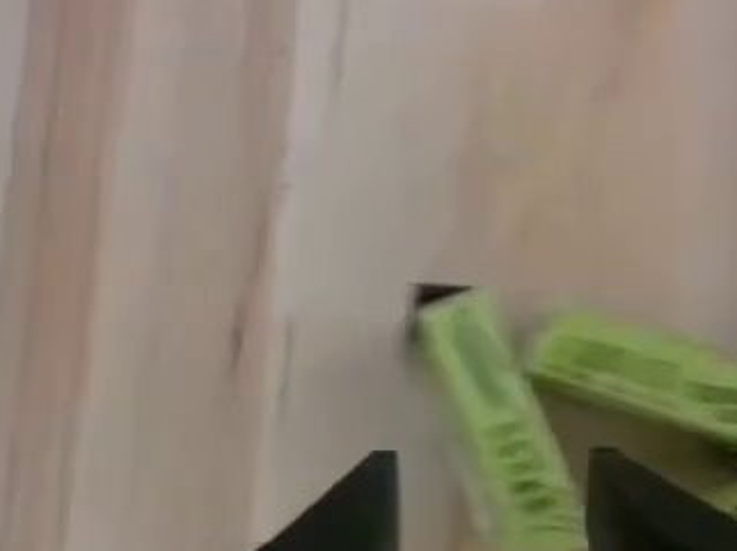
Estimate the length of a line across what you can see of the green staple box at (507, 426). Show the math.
True size ≈ 1.7 cm
Edges: (459, 447), (541, 413)
Size in pixels = √((541 − 459)² + (447 − 413)²) = 89 px
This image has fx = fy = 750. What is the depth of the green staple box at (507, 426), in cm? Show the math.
Distance = focal length × true size / size in pixels = 750 × 1.7 / 89 = 14.3 cm
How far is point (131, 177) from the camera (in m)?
0.181
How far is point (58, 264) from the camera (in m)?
0.180
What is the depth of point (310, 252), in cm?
17.3
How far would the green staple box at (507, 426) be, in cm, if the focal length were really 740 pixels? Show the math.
Distance = focal length × true size / size in pixels = 740 × 1.7 / 89 = 14.1 cm
